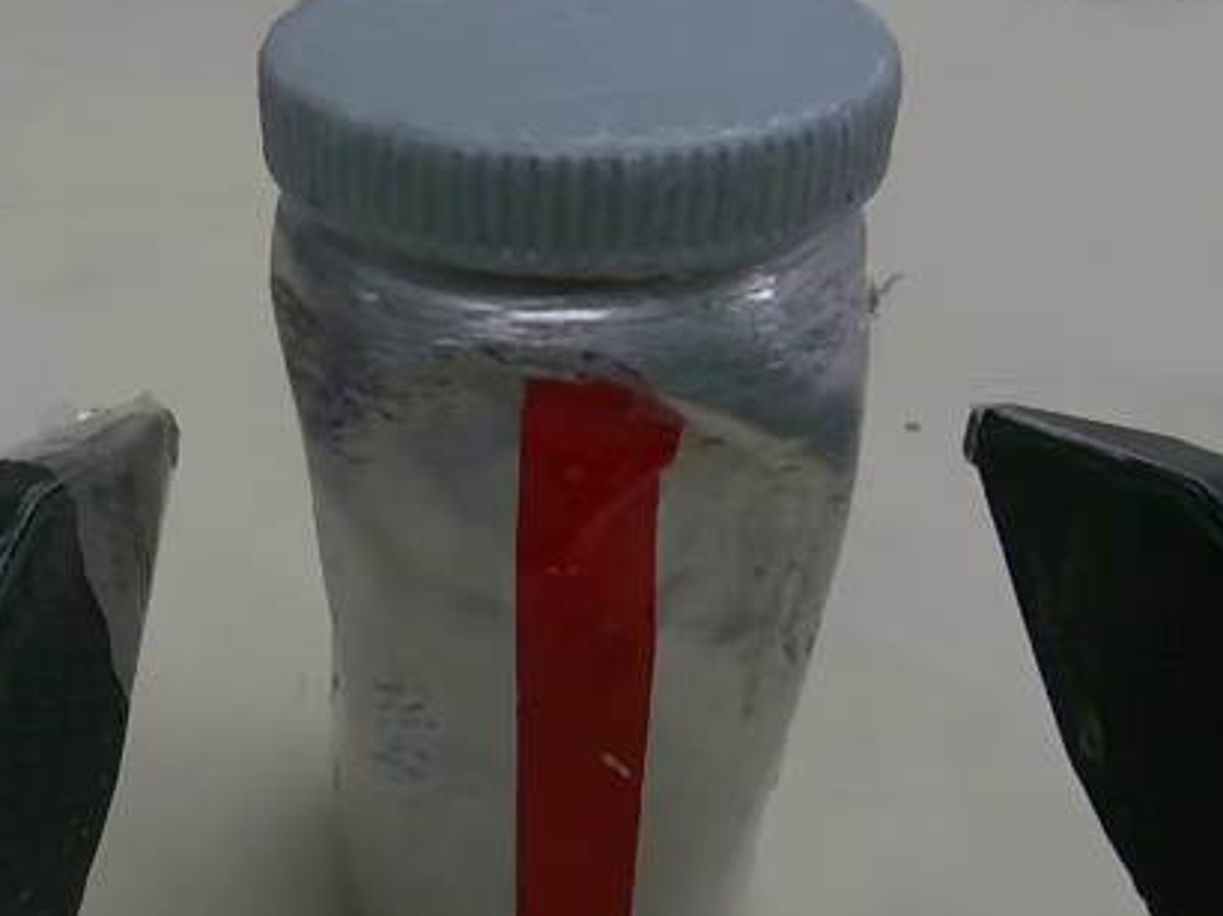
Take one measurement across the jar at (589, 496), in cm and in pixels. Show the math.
Real size ≈ 4.3 cm
Edge pixels: (314, 496), (848, 496)
Size in the image = 848 - 314 = 534 px
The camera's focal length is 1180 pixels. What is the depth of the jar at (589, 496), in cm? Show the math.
Depth = focal length * real size / size in the image = 1180 * 4.3 / 534 = 9.5 cm
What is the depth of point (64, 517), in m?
0.076
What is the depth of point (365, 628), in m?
0.099
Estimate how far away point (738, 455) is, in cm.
8.3
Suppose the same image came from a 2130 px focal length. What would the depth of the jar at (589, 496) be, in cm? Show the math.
Depth = focal length * real size / size in the image = 2130 * 4.3 / 534 = 17.2 cm
